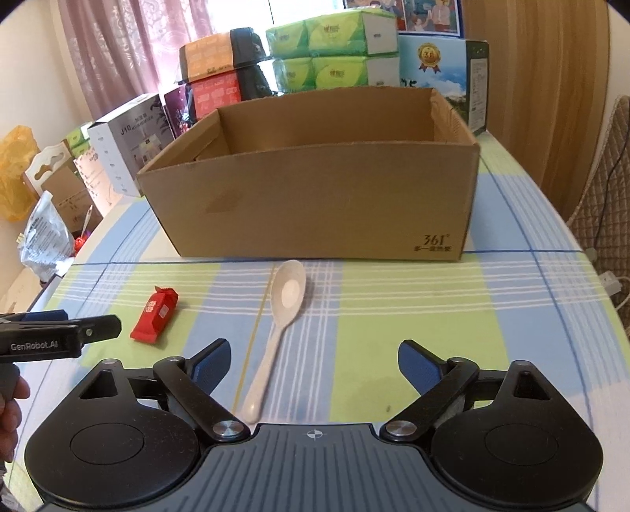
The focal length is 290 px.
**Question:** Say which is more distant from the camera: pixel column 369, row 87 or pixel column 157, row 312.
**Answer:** pixel column 369, row 87

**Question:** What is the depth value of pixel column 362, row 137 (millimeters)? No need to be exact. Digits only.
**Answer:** 402

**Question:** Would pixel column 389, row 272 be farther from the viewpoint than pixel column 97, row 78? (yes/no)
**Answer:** No.

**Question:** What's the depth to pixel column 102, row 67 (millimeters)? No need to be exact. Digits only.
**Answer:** 1086

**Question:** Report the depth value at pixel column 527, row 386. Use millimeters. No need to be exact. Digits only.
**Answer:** 68

